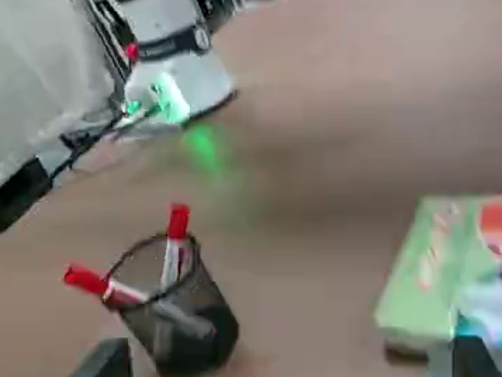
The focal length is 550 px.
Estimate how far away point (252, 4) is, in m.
1.428
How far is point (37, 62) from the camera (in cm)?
164.8
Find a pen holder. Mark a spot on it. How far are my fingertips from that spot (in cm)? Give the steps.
Where the fingertips would meet: pixel (296, 339), depth ≈ 15.6 cm
Pen holder: pixel (194, 320), depth ≈ 45.3 cm
Forward = object depth - fingertip depth = 45.3 - 15.6 = 29.7 cm
Right of the fingertips ≈ -10.1 cm
Down from the fingertips ≈ 8.8 cm
Straight-line distance = √(forward² + right² + down²) = √(29.7² + (-10.1)² + 8.8²) = 32.6 cm
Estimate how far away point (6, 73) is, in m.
1.556
